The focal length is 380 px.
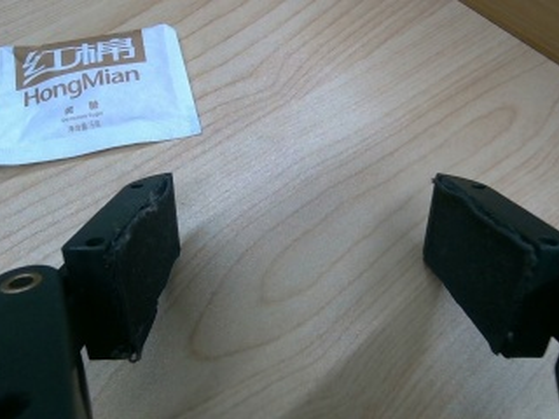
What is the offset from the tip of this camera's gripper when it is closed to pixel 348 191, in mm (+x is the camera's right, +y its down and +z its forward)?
(16, -1, 3)

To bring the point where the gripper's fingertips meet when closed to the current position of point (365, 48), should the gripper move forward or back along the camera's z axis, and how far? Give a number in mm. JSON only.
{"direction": "forward", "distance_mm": 28}

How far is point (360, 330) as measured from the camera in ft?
0.308

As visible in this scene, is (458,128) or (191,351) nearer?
(191,351)

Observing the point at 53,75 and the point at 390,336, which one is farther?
the point at 53,75

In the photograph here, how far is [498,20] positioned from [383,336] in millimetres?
125

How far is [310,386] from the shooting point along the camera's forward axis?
88mm

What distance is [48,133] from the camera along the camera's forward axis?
115 millimetres

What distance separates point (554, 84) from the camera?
13.0 cm

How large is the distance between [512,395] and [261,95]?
10.8 centimetres

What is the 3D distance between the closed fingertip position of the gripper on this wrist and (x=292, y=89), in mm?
40

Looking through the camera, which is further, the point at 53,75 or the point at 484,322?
the point at 53,75

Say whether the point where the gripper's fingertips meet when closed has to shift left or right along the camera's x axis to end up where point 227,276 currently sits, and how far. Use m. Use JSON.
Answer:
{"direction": "left", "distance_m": 0.018}

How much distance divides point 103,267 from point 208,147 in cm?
6.2

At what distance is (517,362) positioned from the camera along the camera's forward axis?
9.2cm

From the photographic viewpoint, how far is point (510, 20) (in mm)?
137

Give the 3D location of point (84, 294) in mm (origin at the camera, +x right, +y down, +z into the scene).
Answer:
(-33, 14, 64)

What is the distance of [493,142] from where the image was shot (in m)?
0.119

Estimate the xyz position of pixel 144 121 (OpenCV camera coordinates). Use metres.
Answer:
(-0.042, -0.028, 0.118)

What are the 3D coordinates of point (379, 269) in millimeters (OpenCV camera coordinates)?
(27, 16, 101)

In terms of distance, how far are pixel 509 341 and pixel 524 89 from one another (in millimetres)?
98

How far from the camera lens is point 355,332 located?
94 mm

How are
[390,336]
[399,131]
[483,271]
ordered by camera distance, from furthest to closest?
[399,131] → [390,336] → [483,271]

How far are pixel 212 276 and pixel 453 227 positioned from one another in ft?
0.195

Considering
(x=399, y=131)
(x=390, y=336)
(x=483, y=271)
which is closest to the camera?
(x=483, y=271)

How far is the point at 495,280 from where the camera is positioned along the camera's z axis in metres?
0.070

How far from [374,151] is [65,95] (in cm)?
9.9
